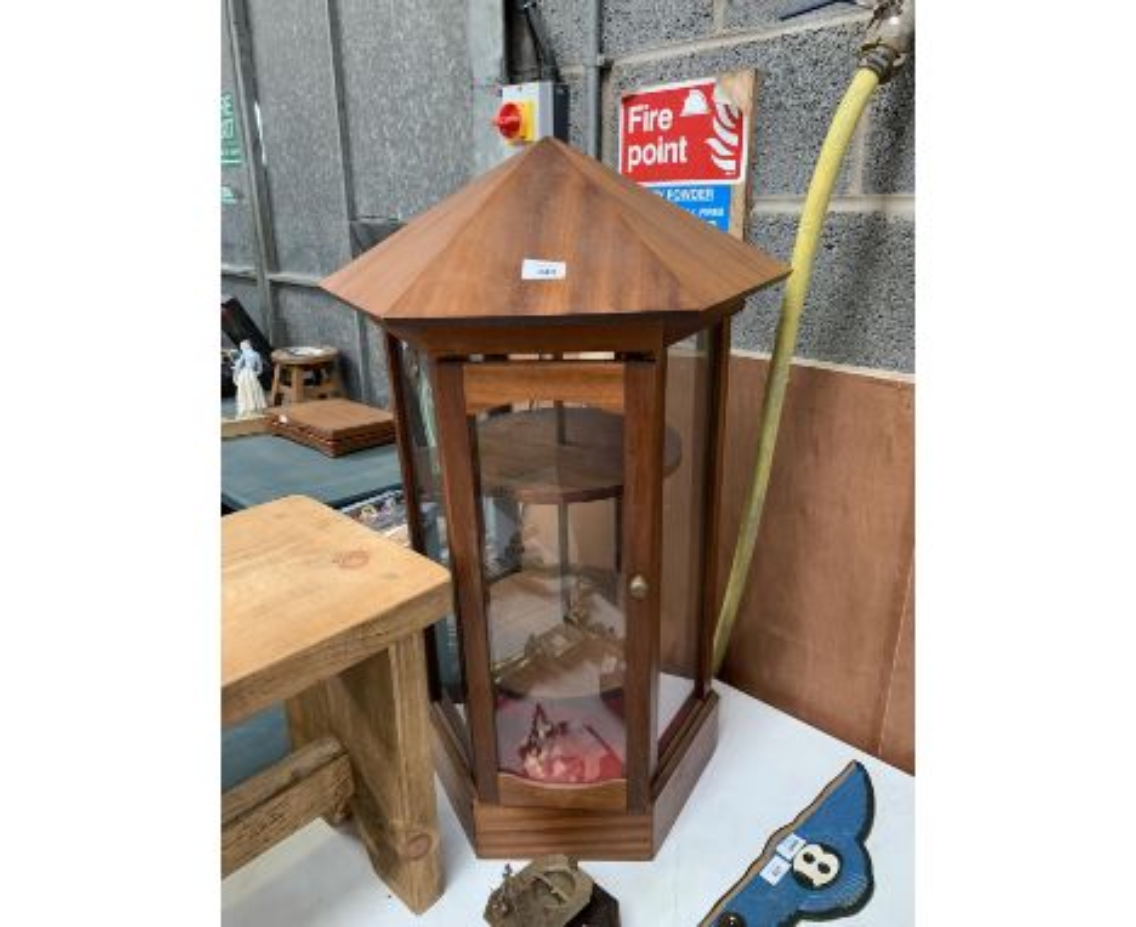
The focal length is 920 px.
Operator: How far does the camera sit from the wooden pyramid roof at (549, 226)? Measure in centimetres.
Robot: 95.7
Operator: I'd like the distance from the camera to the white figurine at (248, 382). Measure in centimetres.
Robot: 284.0
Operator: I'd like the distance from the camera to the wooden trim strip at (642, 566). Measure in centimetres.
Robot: 103.4
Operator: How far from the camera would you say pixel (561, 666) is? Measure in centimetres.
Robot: 124.3
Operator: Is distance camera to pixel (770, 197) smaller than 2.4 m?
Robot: Yes
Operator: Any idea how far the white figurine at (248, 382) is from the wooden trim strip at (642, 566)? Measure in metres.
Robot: 2.133
